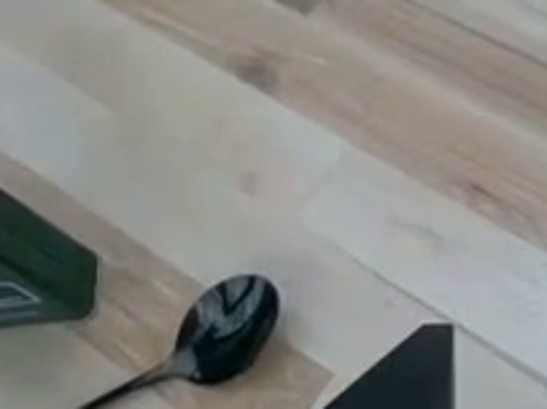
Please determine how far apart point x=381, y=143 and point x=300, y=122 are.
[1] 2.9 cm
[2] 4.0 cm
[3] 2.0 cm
[2] 4.0 cm
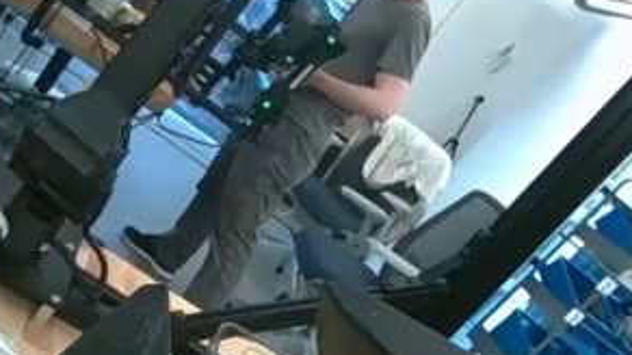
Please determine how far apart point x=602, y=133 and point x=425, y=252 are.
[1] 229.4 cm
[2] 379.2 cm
[1] 229.4 cm
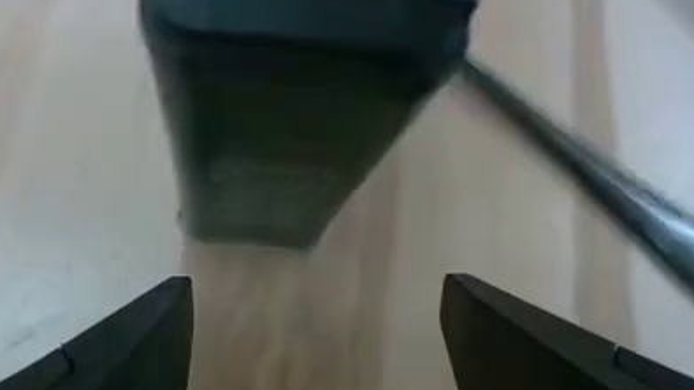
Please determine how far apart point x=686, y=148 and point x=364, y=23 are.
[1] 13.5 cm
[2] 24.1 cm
[1] 13.5 cm
